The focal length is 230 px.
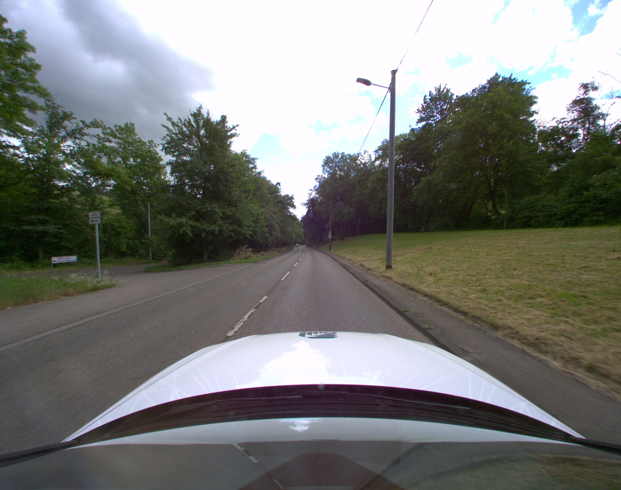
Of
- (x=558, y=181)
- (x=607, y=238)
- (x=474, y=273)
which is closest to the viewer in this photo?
(x=474, y=273)

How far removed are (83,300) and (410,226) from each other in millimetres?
53350

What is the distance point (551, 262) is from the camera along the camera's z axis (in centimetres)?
693

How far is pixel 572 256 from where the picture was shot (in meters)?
7.27

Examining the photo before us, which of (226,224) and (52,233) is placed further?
(52,233)

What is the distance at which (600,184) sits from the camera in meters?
15.2

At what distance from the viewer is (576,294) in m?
4.55

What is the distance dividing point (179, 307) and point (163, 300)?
1.29 m

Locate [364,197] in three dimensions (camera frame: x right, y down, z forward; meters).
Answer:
(12.92, -11.96, 60.67)

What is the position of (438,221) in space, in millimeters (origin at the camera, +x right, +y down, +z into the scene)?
(19756, -3548, 37063)

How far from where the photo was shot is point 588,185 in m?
16.3

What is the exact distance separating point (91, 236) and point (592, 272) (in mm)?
40900

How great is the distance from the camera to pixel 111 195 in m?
32.2

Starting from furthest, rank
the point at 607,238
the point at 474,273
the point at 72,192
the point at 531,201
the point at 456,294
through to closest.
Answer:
the point at 72,192, the point at 531,201, the point at 607,238, the point at 474,273, the point at 456,294

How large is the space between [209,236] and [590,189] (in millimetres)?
27269

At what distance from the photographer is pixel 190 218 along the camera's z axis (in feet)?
57.5

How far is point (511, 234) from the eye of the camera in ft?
46.9

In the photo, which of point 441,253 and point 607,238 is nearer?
point 607,238

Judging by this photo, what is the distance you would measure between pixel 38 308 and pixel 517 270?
13136mm

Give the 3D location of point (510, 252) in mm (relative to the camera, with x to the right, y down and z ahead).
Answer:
(8212, 357, 9732)

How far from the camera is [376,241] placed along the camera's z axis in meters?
33.1

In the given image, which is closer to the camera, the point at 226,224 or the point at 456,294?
the point at 456,294

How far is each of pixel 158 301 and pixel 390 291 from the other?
675cm
